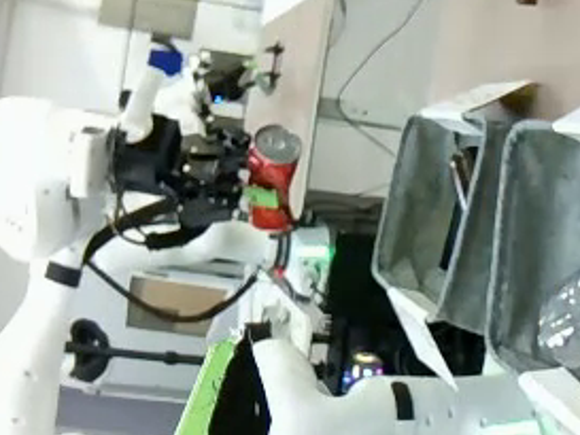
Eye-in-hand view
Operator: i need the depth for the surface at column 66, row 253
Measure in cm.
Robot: It's about 85.4 cm away.
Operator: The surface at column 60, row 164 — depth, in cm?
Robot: I'd say 80.2 cm.
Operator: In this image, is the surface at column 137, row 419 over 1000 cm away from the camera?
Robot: no
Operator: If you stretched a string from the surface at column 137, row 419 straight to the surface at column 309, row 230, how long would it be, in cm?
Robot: It's about 378.5 cm.
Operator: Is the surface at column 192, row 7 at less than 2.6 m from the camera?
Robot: no
